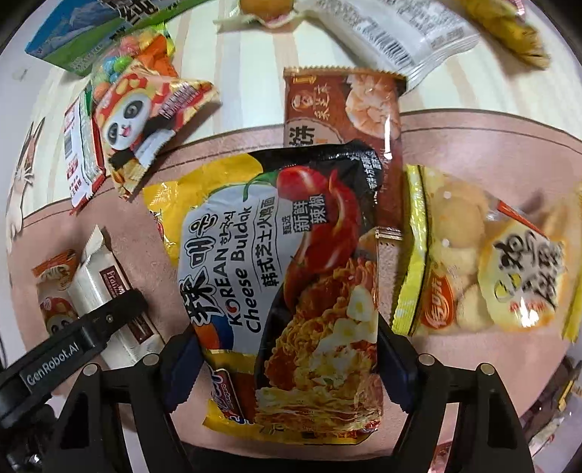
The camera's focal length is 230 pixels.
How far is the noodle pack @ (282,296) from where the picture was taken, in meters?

Depth: 0.074 meters.

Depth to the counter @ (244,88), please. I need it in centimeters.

Somewhere near 12.3 centimeters.

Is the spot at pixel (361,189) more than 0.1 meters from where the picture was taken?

no

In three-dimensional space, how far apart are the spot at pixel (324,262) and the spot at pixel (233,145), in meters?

Roughly 0.094 meters in a straight line.

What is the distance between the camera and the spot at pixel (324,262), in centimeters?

Around 7.1 centimeters.

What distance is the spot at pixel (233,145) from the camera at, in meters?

Looks like 0.127 meters.

